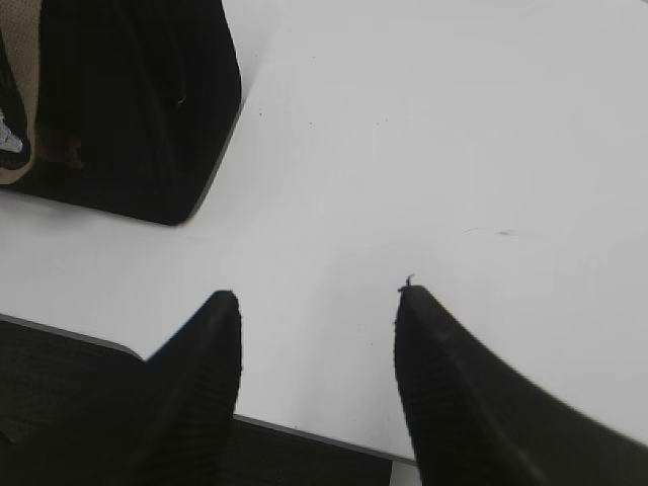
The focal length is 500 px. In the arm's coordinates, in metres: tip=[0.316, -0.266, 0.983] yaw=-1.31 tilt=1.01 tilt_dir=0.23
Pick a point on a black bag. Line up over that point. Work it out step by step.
Black bag: pixel (140, 100)
Going straight down, the gripper lands at: (298, 465)
Error right in the image ≈ -0.105 m
Error up in the image ≈ 0.194 m
Image right, in the arm's axes = (cos(yaw), sin(yaw)) = (cos(-1.31), sin(-1.31)) = (0.258, -0.966)
Image up, in the arm's axes = (-sin(yaw), cos(yaw)) = (0.966, 0.258)
Move = error right × image right + error up × image up = -0.105 × (0.258, -0.966) + 0.194 × (0.966, 0.258) = (0.160, 0.151) m
New position = tip + move = (0.316, -0.266) + (0.160, 0.151) = (0.476, -0.115) m
Distance to move = √(0.160² + 0.151²) = 0.220 m
Lined up before moving (within 0.02 m)? 0.220 ≥ 0.02, so no
